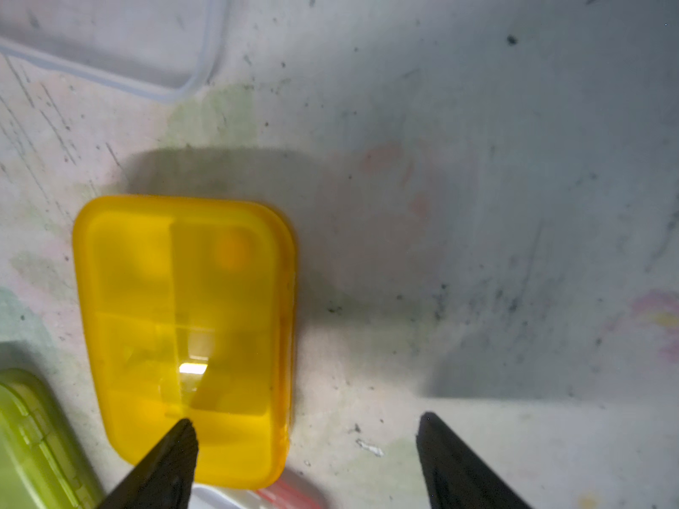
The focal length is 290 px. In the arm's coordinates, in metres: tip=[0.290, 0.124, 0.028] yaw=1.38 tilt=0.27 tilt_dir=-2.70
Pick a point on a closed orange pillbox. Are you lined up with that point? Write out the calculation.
Closed orange pillbox: at (180, 308)
Going straight down, the gripper lands at: (308, 387)
Gap right in the image ≈ -0.040 m
Gap up in the image ≈ 0.036 m
Image right, in the arm's axes = (cos(yaw), sin(yaw)) = (cos(1.38), sin(1.38)) = (0.190, 0.982)
Image up, in the arm's axes = (-sin(yaw), cos(yaw)) = (-0.982, 0.190)
Move = gap right * image right + gap up * image up = -0.040 * (0.190, 0.982) + 0.036 * (-0.982, 0.190) = (-0.043, -0.032) m
Goal = tip + move = (0.290, 0.124) + (-0.043, -0.032) = (0.247, 0.092) m
Length of the move = sqrt((-0.043)^2 + (-0.032)^2) = 0.054 m
Lined up (within 0.02 m)? 0.054 >= 0.02, so no
